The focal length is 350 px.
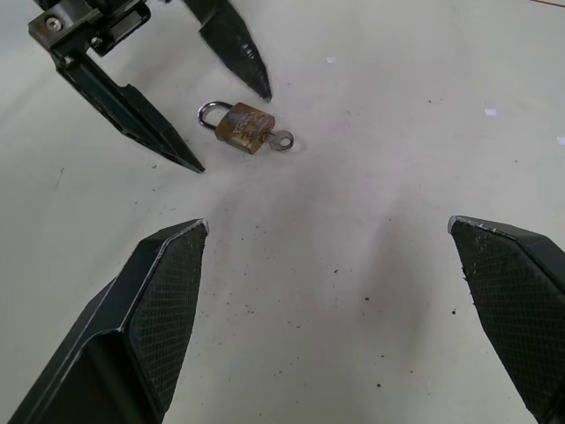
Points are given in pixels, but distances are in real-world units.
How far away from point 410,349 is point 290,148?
98 mm

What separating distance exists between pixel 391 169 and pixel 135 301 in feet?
0.41

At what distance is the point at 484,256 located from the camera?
0.09 meters

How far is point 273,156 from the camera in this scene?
164 mm

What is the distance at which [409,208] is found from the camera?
144 millimetres

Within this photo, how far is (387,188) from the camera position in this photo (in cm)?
15.0

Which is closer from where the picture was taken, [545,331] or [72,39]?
[545,331]

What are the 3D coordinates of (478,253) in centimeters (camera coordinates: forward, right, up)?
(8.8, 5.1, -1.1)

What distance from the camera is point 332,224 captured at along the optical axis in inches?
5.70

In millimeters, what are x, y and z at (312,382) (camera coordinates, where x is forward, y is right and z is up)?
(115, 11, -57)

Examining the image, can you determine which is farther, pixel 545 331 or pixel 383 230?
pixel 383 230

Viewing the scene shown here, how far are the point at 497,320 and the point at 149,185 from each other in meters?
0.14

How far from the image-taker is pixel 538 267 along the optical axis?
0.07m

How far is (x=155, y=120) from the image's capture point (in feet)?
0.49

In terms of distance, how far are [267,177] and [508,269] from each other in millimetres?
104

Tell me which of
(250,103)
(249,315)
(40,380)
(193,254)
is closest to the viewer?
(40,380)

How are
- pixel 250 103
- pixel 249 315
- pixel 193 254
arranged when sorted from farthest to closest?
1. pixel 250 103
2. pixel 249 315
3. pixel 193 254

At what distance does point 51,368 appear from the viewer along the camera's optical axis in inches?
2.10

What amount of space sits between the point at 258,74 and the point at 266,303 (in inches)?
4.40

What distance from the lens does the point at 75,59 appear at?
136mm

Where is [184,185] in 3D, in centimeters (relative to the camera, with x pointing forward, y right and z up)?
(16.1, -4.3, 1.2)

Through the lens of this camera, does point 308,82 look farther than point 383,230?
Yes
